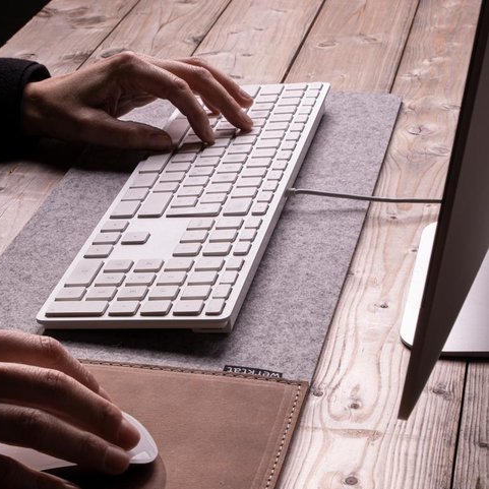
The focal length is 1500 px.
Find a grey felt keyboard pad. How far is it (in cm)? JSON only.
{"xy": [277, 282], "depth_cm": 96.9}
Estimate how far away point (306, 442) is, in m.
0.841
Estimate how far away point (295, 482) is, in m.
0.817
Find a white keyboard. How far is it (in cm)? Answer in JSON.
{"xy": [191, 223], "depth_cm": 100.9}
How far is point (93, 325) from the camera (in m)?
0.934
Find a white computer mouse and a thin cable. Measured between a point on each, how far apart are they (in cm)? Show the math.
White computer mouse: pixel (54, 463), depth ≈ 82.5 cm
Thin cable: pixel (357, 196), depth ≈ 104.7 cm
Offset in the image plane ≈ 25.6 cm
Depth offset = 104.7 - 82.5 = 22.2 cm
Distance = √(offset in the image plane² + depth offset²) = √(25.6² + 22.2²) = 33.9 cm
